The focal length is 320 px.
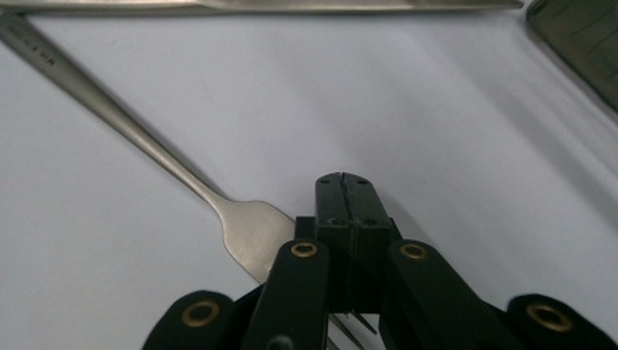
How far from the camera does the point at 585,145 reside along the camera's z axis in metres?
0.116

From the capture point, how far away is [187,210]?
115 millimetres

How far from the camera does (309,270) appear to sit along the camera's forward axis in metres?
0.063

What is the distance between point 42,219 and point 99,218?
0.071 ft

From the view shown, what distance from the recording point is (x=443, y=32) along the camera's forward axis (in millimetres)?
127

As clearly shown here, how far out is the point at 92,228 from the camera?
115 mm

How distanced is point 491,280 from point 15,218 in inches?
6.79

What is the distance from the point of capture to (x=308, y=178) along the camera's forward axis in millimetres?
117

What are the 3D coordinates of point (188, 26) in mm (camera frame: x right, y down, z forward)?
(-50, -62, 132)

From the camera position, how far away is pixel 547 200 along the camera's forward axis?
11.2 centimetres

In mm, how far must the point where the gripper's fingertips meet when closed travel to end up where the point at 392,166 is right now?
24

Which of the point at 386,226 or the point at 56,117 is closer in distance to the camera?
the point at 386,226

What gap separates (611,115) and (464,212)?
0.222ft

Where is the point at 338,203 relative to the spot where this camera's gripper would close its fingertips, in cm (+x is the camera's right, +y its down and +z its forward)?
(-0.1, 0.1, -3.0)

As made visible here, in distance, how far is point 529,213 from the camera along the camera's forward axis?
0.111m

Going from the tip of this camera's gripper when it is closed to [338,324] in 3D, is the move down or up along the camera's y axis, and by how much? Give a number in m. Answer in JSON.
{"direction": "down", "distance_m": 0.035}

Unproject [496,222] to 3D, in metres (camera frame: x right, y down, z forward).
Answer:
(0.066, 0.017, 0.111)

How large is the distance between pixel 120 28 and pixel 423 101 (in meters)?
0.129

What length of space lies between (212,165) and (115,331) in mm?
65

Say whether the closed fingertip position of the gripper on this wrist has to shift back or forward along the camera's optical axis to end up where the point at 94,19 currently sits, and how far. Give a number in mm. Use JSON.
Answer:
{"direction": "forward", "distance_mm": 23}

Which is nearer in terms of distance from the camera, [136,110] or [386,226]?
[386,226]

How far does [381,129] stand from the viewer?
120mm

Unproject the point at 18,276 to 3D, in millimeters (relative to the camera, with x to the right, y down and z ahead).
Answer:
(-104, 36, 112)

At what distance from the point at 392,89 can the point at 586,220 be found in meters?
0.082
